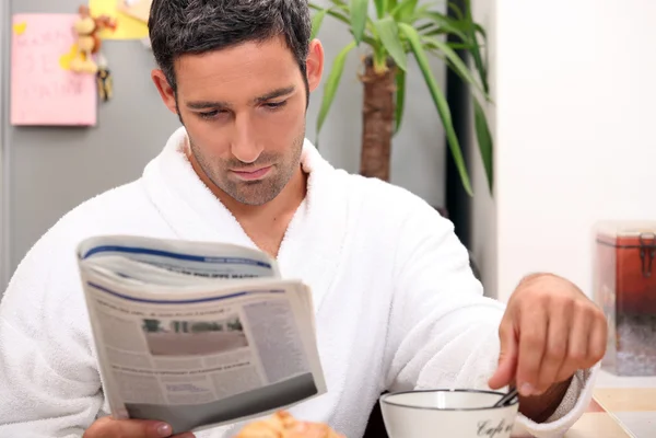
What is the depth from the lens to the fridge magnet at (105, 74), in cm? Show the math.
Opposite edges: (101, 51), (106, 102)
True span parallel to the image plane ≈ 12.8 cm
Apparent span = √((106 - 101)² + (102 - 51)²) = 51 px
Focal length ≈ 920 px
Depth = focal length × true span / apparent span = 920 × 12.8 / 51 = 230.9 cm
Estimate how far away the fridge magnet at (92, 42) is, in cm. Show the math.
Opposite edges: (101, 14), (76, 72)
True span parallel to the image plane ≈ 15.8 cm
Apparent span = √((101 - 76)² + (72 - 14)²) = 63 px
Depth = focal length × true span / apparent span = 920 × 15.8 / 63 = 230.7 cm
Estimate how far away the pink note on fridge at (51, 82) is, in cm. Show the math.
Opposite edges: (53, 13), (53, 125)
True span parallel to the image plane ≈ 28.3 cm
Apparent span = 125 - 13 = 112 px
Depth = focal length × true span / apparent span = 920 × 28.3 / 112 = 232.5 cm
